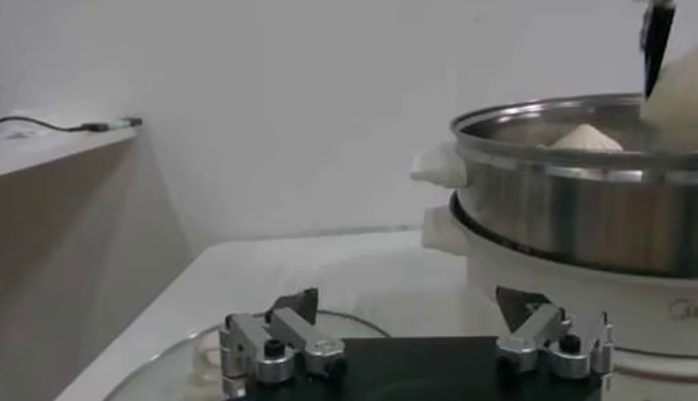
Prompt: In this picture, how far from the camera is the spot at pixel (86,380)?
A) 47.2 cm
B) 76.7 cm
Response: A)

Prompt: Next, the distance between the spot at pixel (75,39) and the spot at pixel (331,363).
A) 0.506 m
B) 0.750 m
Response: B)

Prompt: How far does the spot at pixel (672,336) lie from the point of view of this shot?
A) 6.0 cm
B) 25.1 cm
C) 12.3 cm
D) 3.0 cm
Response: B)

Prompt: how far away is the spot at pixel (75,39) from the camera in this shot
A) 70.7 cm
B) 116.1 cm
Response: A)

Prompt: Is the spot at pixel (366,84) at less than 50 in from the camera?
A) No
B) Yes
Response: B)

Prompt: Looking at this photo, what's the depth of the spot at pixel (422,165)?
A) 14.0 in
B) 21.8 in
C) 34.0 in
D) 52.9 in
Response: A)

